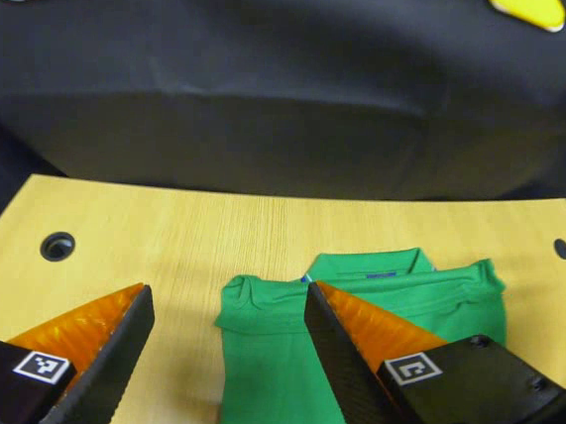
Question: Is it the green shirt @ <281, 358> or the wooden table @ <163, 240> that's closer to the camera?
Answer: green shirt

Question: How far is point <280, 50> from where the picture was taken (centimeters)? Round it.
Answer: 29

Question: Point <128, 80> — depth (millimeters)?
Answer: 297

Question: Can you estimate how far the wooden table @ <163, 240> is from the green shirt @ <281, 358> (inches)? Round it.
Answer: 9

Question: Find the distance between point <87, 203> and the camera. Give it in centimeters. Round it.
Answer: 40

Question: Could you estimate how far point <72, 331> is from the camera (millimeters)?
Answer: 91

